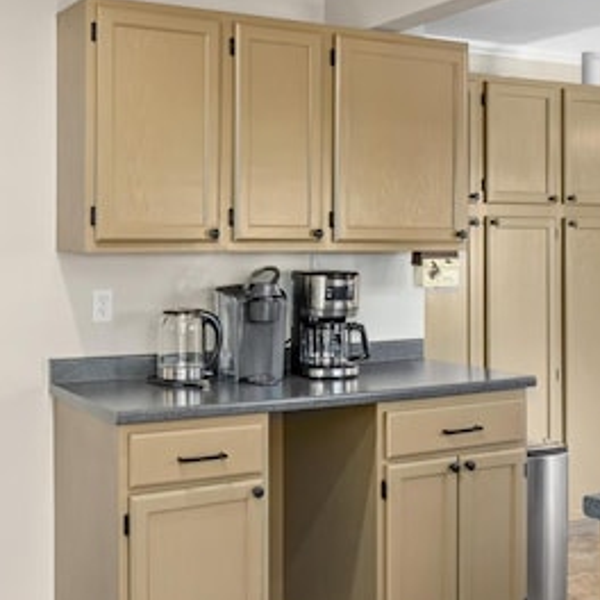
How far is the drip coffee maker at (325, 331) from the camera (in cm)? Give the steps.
Edge pixels: (330, 270), (330, 379)
Actual size ~ 38.9 cm
Apparent size = 379 - 270 = 109 px
Focal length ~ 960 px
Depth = focal length * actual size / apparent size = 960 * 38.9 / 109 = 342.6 cm
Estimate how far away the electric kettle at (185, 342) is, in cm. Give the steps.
Edge pixels: (189, 308), (189, 386)
Actual size ~ 26.1 cm
Apparent size = 386 - 308 = 78 px
Depth = focal length * actual size / apparent size = 960 * 26.1 / 78 = 321.2 cm
